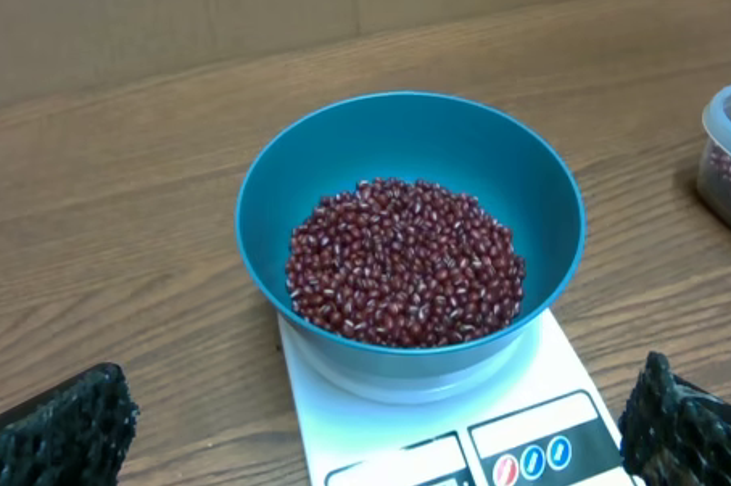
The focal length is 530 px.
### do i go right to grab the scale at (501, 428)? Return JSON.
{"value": true}

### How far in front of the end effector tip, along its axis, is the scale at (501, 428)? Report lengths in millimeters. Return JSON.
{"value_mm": 116}

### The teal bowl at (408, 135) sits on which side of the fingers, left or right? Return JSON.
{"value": "right"}

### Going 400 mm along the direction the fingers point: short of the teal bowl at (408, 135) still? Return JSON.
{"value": false}

